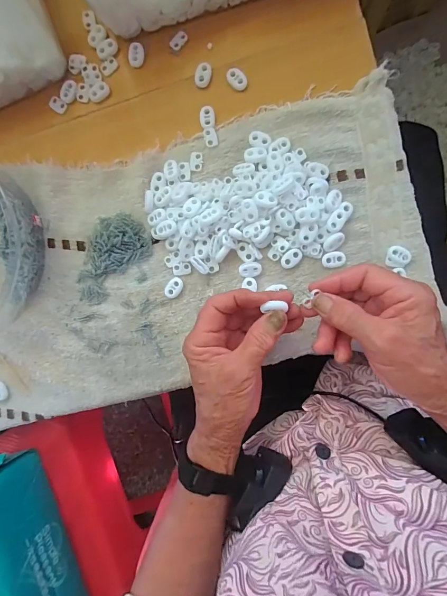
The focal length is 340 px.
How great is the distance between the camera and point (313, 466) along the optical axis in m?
0.314

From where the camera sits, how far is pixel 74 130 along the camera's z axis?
1.174 feet

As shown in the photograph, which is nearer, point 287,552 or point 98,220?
point 287,552

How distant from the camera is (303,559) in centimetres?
24.1

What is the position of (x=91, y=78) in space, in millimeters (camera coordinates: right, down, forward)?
(-136, -225, 349)

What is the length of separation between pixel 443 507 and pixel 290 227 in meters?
0.268

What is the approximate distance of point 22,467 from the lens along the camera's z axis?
394 mm

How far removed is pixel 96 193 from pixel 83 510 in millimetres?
390

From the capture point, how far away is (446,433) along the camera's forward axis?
0.285 meters

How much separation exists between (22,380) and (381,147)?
44.8cm

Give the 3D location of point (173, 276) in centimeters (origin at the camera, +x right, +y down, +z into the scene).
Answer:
(-5.2, -2.3, 35.3)

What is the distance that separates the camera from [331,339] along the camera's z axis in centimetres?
28.2

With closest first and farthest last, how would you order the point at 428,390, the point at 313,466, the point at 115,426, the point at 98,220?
1. the point at 428,390
2. the point at 313,466
3. the point at 98,220
4. the point at 115,426

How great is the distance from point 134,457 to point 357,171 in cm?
89.0

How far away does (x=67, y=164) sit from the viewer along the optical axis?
1.173 feet

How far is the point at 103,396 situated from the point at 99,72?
1.110 feet

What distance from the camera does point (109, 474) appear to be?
0.470 metres

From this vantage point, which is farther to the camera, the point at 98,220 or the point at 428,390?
the point at 98,220

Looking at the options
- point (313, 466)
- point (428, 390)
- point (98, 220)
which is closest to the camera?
point (428, 390)

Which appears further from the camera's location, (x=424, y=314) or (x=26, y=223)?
(x=26, y=223)

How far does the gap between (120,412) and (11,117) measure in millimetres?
736

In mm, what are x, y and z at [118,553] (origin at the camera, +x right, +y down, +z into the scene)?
(-138, 336, 446)

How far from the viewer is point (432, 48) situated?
28.76 inches
